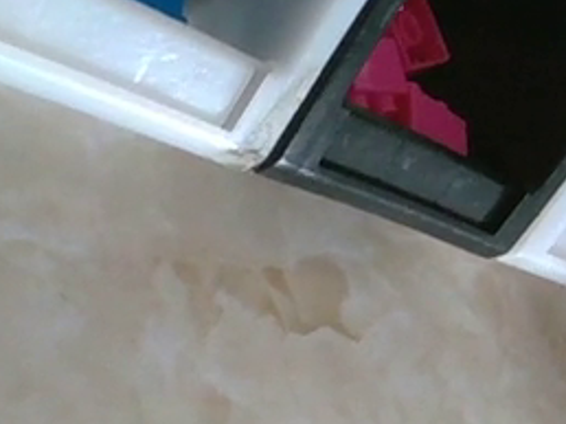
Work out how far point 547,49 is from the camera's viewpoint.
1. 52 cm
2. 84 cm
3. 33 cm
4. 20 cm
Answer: 3. 33 cm
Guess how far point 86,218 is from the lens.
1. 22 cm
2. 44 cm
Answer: 1. 22 cm
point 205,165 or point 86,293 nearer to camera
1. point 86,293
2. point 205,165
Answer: 1. point 86,293
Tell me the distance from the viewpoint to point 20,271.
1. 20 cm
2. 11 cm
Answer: 1. 20 cm
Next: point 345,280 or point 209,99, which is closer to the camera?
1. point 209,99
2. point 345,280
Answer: 1. point 209,99
